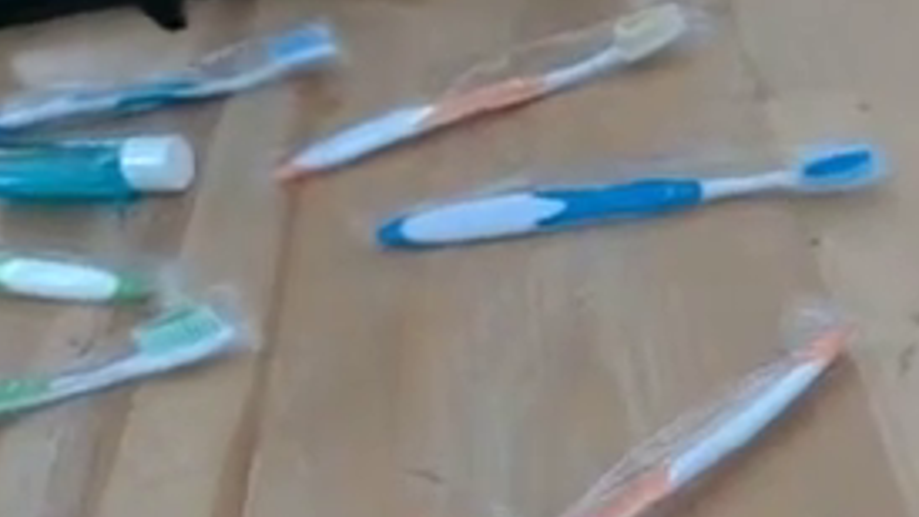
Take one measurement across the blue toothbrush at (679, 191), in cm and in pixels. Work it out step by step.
Physical size ≈ 18.3 cm
Edge pixels: (379, 233), (880, 163)
Apparent size = √((880 − 379)² + (233 − 163)²) = 506 px
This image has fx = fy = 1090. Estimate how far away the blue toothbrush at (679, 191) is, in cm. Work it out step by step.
Distance = focal length × physical size ÷ apparent size = 1090 × 18.3 ÷ 506 = 39.4 cm
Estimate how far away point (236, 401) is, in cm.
35.7
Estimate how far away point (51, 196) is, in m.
0.453
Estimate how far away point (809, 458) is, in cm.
30.5
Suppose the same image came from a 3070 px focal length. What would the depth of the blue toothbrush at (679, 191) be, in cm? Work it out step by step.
Distance = focal length × physical size ÷ apparent size = 3070 × 18.3 ÷ 506 = 111.0 cm
